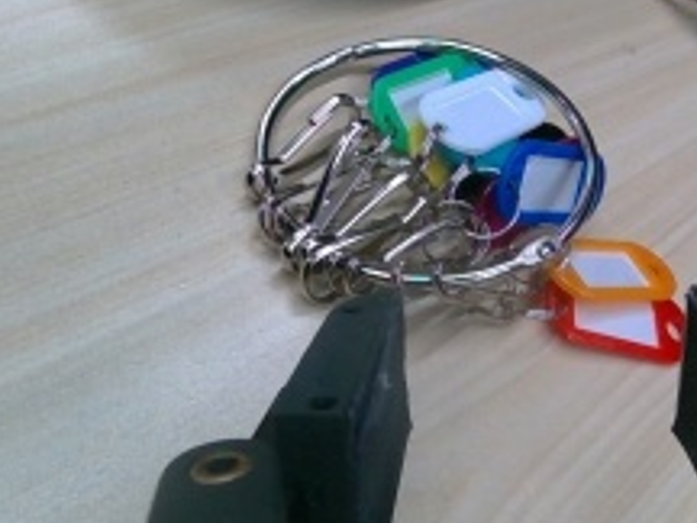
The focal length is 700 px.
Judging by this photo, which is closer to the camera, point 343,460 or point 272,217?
point 343,460

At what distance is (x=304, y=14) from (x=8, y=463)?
0.14m

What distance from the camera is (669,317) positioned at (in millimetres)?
182

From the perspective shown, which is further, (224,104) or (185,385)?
(224,104)

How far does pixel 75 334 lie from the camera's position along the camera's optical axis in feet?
0.48

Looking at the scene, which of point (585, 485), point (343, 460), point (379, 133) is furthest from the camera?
point (379, 133)

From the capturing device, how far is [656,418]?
16.8 centimetres

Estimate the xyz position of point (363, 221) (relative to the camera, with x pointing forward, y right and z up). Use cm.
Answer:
(17.1, 0.4, 1.0)

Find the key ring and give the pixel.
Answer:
(440, 169)

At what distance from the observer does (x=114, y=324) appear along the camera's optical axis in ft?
0.49

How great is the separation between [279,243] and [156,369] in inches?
1.55

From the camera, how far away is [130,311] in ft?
0.50

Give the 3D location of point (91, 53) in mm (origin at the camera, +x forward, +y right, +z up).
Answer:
(185, -60, 50)

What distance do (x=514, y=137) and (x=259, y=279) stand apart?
75 millimetres

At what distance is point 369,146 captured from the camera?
0.593 ft

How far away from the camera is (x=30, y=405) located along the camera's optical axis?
138 mm

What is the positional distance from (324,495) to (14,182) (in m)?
0.12

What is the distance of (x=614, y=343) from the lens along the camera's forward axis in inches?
6.85
